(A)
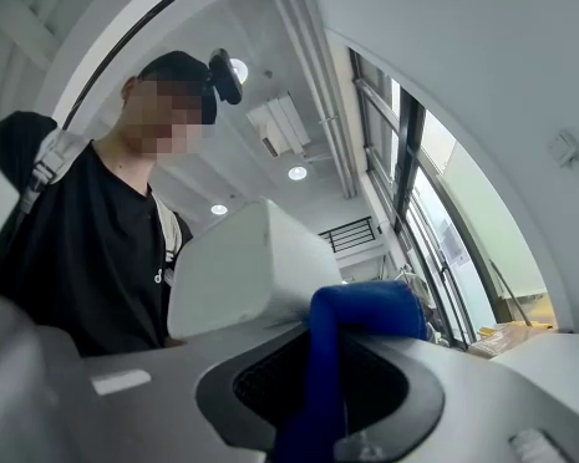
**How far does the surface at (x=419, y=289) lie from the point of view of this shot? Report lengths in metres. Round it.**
approx. 2.5 metres

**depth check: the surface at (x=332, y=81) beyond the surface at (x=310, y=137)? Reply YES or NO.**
NO

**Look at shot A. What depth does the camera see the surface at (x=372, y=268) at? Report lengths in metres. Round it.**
approx. 5.8 metres

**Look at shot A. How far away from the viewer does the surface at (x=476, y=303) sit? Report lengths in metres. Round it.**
approx. 1.2 metres

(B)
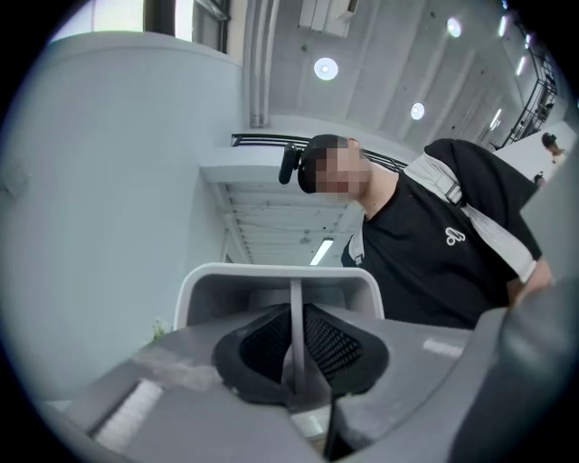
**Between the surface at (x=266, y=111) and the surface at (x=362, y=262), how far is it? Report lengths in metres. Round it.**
approx. 3.3 metres

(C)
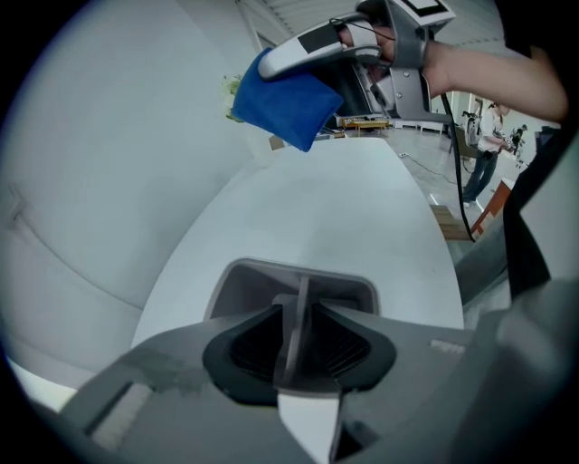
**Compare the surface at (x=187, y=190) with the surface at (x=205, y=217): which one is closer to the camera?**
the surface at (x=205, y=217)

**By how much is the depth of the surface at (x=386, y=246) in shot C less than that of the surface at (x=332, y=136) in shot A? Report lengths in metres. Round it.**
3.6 metres

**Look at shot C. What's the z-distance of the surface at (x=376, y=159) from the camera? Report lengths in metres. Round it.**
approx. 0.3 metres

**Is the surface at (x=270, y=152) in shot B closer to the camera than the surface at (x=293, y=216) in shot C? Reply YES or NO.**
NO

